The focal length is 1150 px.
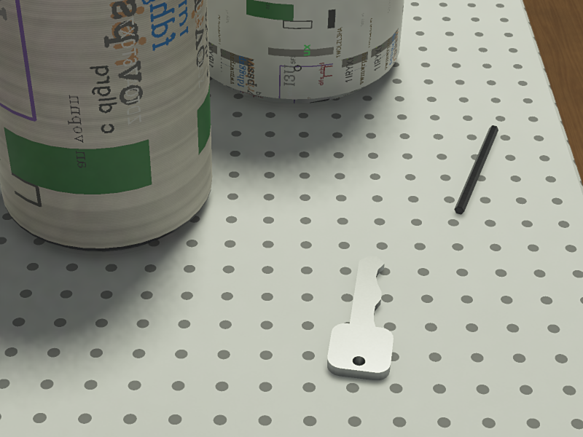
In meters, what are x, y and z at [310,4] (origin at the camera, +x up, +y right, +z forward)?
(0.079, 0.007, 0.425)

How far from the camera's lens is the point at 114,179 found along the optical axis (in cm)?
36.4

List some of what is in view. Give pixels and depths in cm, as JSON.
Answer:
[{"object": "key", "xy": [362, 331], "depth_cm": 35.6}]

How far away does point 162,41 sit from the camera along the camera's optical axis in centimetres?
34.3

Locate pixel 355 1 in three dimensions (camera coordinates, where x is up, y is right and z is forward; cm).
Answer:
(8.1, 2.4, 43.0)

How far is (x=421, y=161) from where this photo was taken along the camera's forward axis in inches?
16.97

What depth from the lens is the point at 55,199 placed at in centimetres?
37.0

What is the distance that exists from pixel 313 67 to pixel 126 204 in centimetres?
10.8

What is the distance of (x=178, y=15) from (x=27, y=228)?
0.10 meters

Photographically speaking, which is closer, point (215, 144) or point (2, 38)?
point (2, 38)

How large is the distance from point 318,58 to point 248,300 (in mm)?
114

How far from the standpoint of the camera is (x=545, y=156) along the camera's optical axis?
435 mm

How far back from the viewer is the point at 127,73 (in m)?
0.34

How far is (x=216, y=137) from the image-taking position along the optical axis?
17.33 inches

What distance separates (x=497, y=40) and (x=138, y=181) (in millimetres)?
203

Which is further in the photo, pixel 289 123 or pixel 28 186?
pixel 289 123

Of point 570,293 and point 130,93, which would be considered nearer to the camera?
point 130,93

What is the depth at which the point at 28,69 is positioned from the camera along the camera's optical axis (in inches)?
13.39
